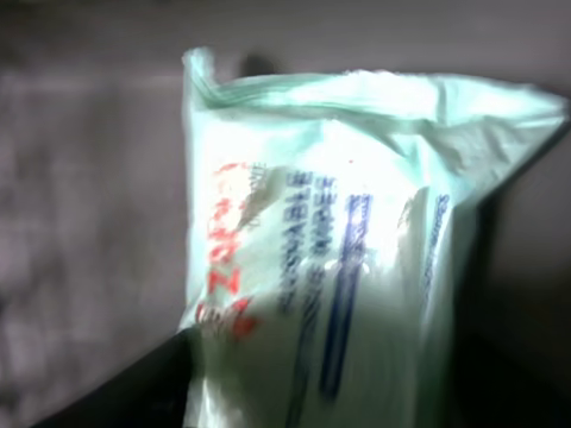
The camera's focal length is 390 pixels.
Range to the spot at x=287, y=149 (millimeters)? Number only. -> 75
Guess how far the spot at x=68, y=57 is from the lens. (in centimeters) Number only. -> 11.8
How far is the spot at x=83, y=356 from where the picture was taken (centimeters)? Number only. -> 14.1
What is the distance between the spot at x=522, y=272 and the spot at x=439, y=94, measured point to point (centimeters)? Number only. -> 5.0
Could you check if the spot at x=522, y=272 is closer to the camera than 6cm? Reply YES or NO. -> NO.
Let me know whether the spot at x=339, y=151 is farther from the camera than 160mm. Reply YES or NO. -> NO.
